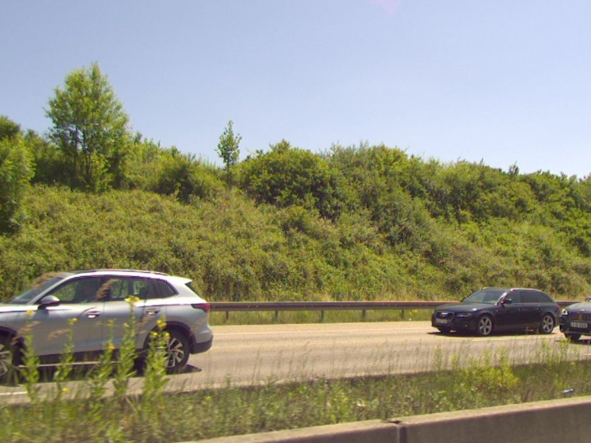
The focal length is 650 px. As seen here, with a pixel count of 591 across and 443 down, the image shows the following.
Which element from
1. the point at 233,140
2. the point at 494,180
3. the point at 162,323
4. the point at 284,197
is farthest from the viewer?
the point at 494,180

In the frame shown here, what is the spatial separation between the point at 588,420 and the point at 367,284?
26048 mm

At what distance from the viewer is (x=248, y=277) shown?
87.5 feet

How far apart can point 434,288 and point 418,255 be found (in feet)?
7.99

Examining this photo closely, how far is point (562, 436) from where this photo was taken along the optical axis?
364 centimetres

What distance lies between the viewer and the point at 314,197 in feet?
116

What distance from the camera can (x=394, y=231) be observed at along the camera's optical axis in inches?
1392

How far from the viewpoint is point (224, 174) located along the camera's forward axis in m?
37.0

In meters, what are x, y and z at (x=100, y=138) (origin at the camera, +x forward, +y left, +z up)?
(31.86, 9.54, 3.84)

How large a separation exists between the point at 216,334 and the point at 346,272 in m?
19.1

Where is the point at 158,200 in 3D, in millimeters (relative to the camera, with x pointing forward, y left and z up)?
(30436, 6422, 938)

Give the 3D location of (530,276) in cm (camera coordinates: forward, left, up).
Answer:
(3690, -1324, -302)

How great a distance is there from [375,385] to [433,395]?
1.18 m

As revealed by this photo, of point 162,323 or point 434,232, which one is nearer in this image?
point 162,323

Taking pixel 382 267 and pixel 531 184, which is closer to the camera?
pixel 382 267

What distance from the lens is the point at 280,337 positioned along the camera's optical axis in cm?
1654

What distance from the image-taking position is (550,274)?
3773 cm

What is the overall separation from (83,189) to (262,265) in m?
9.49

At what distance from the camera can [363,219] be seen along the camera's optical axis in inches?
1335

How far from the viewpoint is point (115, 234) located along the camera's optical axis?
85.2 ft

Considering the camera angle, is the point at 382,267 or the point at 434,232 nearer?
the point at 382,267

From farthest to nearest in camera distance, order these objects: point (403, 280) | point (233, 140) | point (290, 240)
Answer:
1. point (233, 140)
2. point (403, 280)
3. point (290, 240)

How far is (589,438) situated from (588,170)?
56.6m
